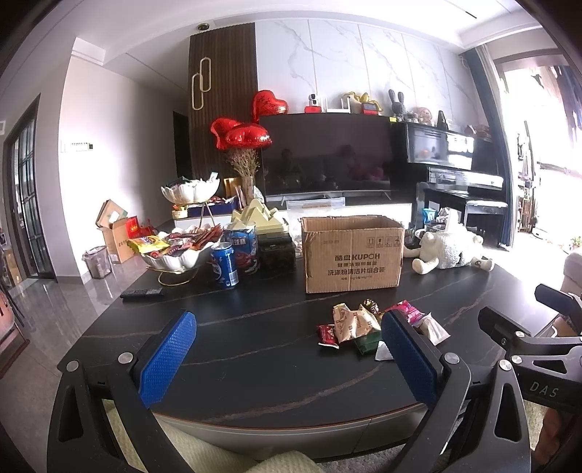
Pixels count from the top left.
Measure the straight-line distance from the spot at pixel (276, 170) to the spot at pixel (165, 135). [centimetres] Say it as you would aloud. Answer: Two hundred sixty-one centimetres
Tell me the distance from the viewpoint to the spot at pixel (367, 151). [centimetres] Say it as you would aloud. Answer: One hundred seventy-seven centimetres
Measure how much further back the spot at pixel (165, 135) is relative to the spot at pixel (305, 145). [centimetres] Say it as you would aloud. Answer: One hundred twenty-seven centimetres
